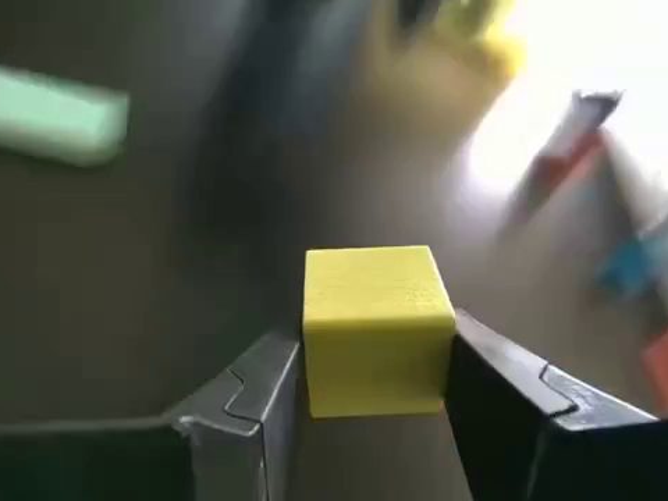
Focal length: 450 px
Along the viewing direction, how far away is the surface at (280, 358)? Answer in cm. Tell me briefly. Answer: Around 7.8 cm.
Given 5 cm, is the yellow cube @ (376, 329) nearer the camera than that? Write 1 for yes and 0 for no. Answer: 0
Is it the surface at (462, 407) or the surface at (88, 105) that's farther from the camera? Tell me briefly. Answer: The surface at (88, 105), by depth.
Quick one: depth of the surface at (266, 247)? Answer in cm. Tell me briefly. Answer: Depth: 25.4 cm.
